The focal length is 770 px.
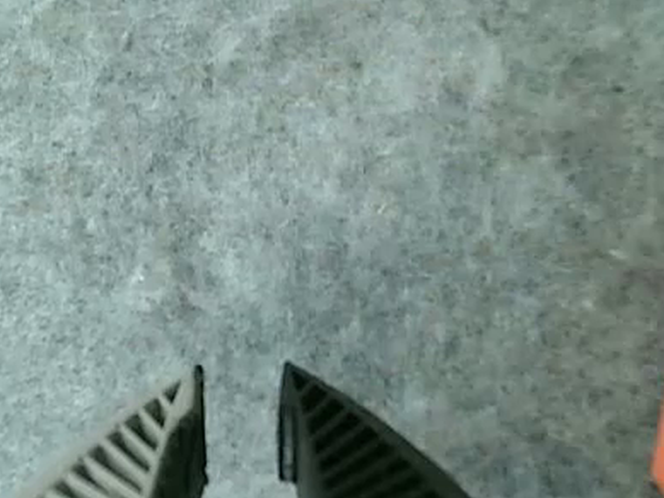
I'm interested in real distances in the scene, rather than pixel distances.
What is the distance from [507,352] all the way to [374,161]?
4.6 cm

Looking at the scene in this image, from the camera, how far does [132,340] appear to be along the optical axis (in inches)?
6.30

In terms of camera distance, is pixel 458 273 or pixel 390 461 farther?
pixel 458 273

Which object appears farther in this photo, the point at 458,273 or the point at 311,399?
the point at 458,273

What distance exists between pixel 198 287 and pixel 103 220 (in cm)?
2.6

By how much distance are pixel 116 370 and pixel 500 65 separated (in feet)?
0.327

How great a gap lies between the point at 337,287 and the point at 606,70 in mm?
66

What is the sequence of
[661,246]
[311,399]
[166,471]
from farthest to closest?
[661,246] > [311,399] > [166,471]

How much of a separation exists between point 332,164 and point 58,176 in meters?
0.060

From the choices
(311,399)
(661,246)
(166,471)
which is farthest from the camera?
(661,246)

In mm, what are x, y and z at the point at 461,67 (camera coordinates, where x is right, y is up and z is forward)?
(25, 36, 156)

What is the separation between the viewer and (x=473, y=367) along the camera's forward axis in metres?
0.150

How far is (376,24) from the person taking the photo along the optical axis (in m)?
0.159

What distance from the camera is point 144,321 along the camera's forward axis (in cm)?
16.0

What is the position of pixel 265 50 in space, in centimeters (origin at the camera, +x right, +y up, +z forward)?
(-1.4, 4.1, 16.2)

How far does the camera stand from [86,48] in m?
0.168

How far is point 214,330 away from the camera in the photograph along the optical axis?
0.158 m

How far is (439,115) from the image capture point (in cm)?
15.6

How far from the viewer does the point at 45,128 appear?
6.58 inches

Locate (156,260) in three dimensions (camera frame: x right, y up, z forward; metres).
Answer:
(-0.037, -0.002, 0.161)

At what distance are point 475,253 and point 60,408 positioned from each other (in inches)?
3.64

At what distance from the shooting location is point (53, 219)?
16.5 cm

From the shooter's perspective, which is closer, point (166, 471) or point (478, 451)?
point (166, 471)
